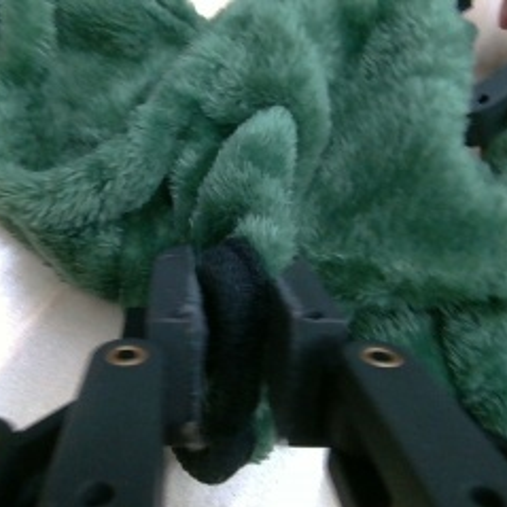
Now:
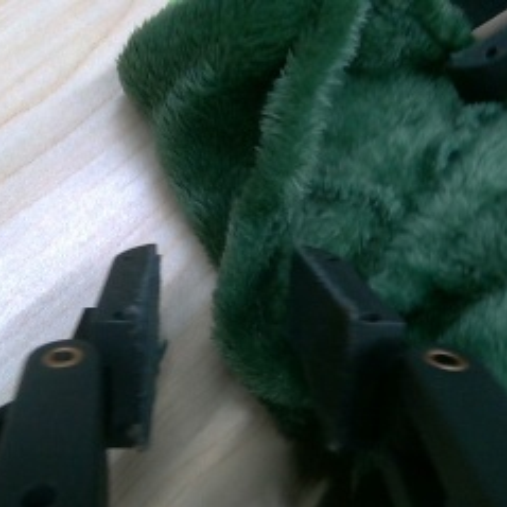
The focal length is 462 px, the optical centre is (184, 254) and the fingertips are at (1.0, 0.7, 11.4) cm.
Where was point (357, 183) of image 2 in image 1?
[85, 130]
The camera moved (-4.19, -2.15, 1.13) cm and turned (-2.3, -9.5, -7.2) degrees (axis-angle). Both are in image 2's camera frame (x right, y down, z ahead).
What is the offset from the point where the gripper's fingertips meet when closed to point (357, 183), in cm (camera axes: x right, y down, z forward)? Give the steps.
Same point in image 1: (85, 130)
Lens distortion: small
Corrected for the turn = (85, 130) rotated by (2.3, 9.5, 7.2) degrees = (179, 106)
Parallax in x = 179 - 357 = -178 px
Pixels from centre = 179 - 184 = -5 px
Depth = (focal length * move right - pixels from centre * move ahead) / parallax = (462 * (-4.19) - (-5) * 1.13) / (-178) = (-1935.78 - (-5.65)) / (-178) = -1930.13 / (-178) = 10.8 cm
Right of the camera = (x - centre x) * depth / focal length = (357 - 184) * 10.8 / 462 = 4.0 cm
Down from the camera = (y - centre y) * depth / focal length = (183 - 254) * 10.8 / 462 = -1.7 cm
From the fingertips = (right, down, depth) - fingertips = (4.0, -1.7, 10.8) - (1.0, 0.7, 11.4) = (3.0, -2.4, -0.6) cm
Is that point where the fingertips would close? no
